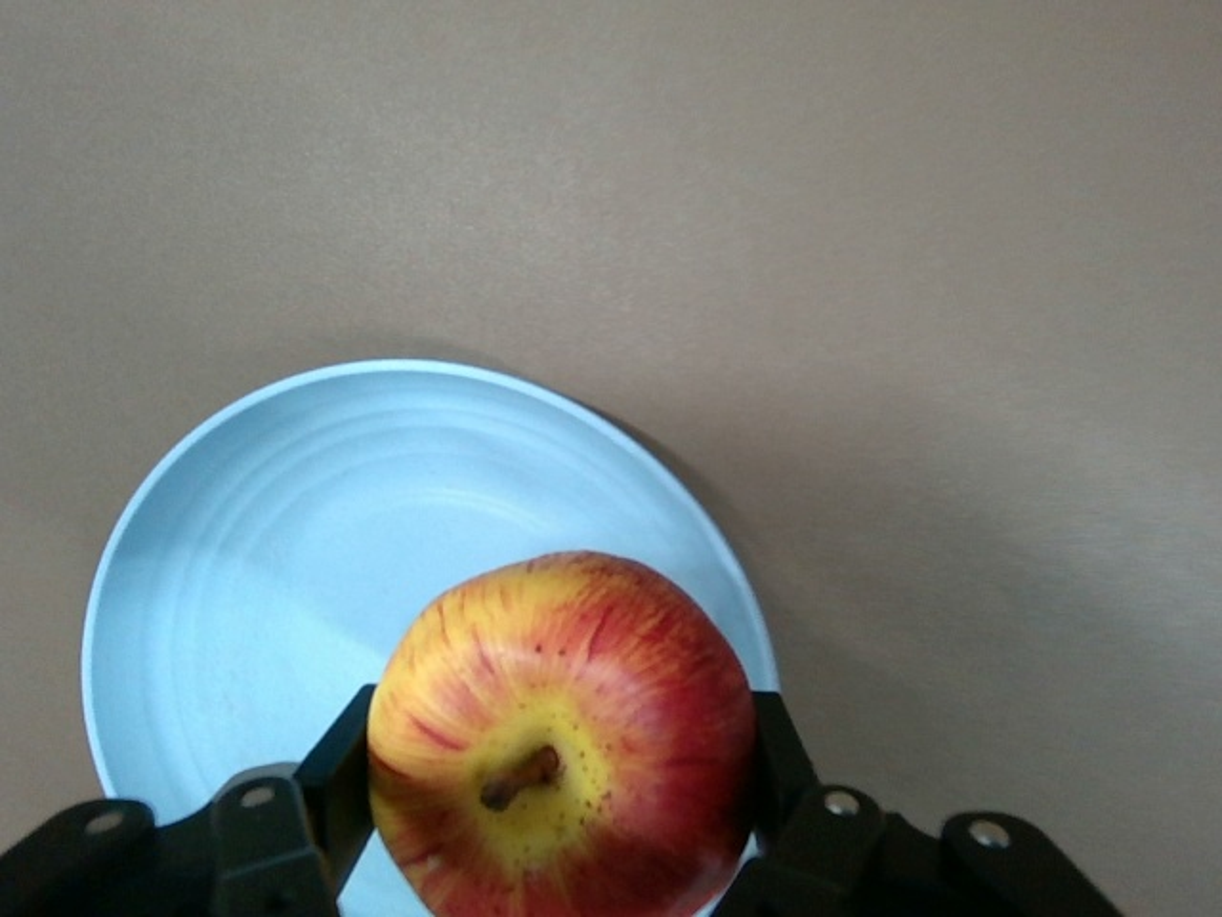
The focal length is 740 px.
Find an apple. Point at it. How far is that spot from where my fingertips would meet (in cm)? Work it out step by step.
Where the fingertips would meet: pixel (570, 746), depth ≈ 16.4 cm
Apple: pixel (564, 738), depth ≈ 11.7 cm
Ahead = object depth − fingertip depth = 11.7 − 16.4 = -4.7 cm
Right of the fingertips ≈ 0.2 cm
Down from the fingertips ≈ -1.9 cm
Total distance = √(ahead² + right² + down²) = √((-4.7)² + 0.2² + (-1.9)²) = 5.1 cm
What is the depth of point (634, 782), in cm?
11.4
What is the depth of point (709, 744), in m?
0.118
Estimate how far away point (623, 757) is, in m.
0.114
